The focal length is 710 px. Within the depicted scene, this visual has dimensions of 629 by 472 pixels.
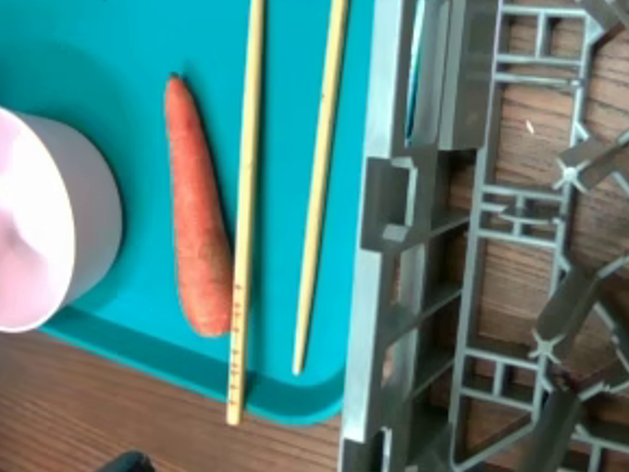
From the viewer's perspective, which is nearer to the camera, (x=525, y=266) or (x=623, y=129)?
(x=623, y=129)

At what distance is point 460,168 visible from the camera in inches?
11.24

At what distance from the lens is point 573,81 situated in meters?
0.261

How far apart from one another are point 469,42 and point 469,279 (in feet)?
0.326

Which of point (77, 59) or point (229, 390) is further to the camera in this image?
point (77, 59)

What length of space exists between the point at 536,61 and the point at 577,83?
1.8 centimetres

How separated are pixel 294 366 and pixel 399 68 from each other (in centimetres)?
19.3

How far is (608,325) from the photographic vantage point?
266mm

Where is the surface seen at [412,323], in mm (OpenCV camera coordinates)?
(35, 31, 247)

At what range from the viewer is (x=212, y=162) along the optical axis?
1.178 feet

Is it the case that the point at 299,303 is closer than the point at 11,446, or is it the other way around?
the point at 299,303

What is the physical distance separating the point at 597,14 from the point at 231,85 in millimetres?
180

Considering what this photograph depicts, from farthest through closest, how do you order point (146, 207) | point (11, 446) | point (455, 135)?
point (11, 446) → point (146, 207) → point (455, 135)

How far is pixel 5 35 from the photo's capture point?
1.382 ft

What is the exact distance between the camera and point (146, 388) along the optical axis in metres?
0.422

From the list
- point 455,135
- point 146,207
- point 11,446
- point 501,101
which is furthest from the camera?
point 11,446

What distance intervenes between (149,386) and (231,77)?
7.37 inches

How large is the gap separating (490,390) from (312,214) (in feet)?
0.375

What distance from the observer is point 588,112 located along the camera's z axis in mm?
268

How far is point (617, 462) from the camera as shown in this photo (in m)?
0.282

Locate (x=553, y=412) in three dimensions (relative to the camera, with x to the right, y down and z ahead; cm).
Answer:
(9.3, 6.9, 26.7)

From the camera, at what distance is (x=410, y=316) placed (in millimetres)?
248

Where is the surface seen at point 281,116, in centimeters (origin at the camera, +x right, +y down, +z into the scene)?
(-1.5, -5.7, 33.9)
